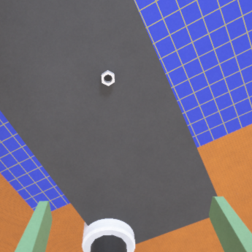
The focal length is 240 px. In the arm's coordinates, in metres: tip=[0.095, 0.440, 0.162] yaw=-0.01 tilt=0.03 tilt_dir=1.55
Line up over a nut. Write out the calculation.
Nut: pixel (104, 81)
Spot straight below the gripper: (116, 90)
Gap right in the picture: about -0.015 m
Gap up in the picture: about 0.015 m
Picture right, in the arm's axes = (cos(yaw), sin(yaw)) = (cos(-0.01), sin(-0.01)) = (1.000, -0.010)
Picture up, in the arm's axes = (-sin(yaw), cos(yaw)) = (0.010, 1.000)
Move = gap right * picture right + gap up * picture up = -0.015 * (1.000, -0.010) + 0.015 * (0.010, 1.000) = (-0.015, 0.015) m
New position = tip + move = (0.095, 0.440) + (-0.015, 0.015) = (0.080, 0.455) m
Distance to move = sqrt((-0.015)^2 + 0.015^2) = 0.021 m
Lined up before moving (within 0.02 m)? 0.021 >= 0.02, so no
